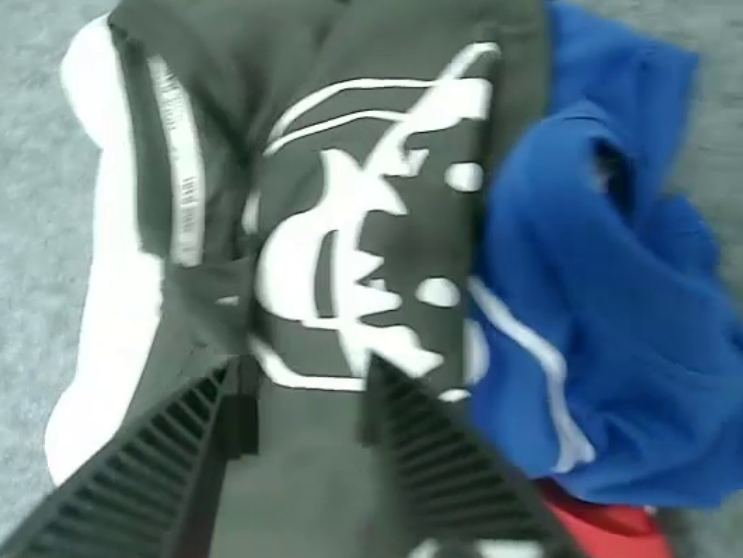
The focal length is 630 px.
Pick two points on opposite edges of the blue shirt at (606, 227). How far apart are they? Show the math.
Physical span: about 16.8 cm
Edges: (606, 23), (606, 502)
Span in pixels = 502 - 23 = 479 px
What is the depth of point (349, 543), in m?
0.183
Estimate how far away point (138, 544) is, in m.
0.083
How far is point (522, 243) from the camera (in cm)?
19.7
